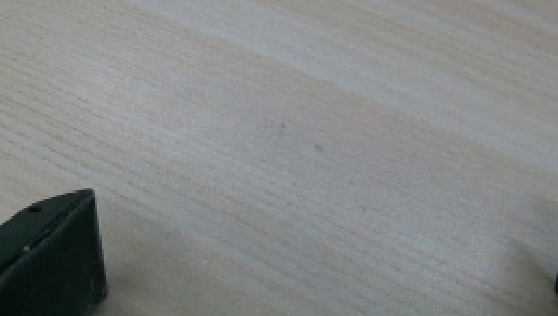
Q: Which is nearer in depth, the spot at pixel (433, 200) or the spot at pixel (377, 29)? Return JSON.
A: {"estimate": "spot at pixel (433, 200)"}
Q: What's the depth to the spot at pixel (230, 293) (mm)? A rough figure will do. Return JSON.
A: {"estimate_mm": 96}
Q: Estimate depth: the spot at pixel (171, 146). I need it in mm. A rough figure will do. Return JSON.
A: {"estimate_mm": 112}
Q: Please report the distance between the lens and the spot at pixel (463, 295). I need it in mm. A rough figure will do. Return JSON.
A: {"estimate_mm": 94}
